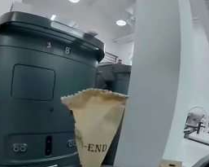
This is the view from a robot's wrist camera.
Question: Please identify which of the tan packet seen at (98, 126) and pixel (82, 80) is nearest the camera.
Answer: Closer: the tan packet seen at (98, 126)

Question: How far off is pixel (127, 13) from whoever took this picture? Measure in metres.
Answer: 5.867 m.

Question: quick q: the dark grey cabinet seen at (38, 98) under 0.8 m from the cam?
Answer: Yes.

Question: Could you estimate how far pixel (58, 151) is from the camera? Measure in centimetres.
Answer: Roughly 45.5 cm from the viewpoint.

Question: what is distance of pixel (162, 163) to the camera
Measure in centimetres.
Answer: 20.2 cm.

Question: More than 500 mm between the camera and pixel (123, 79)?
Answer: Yes.

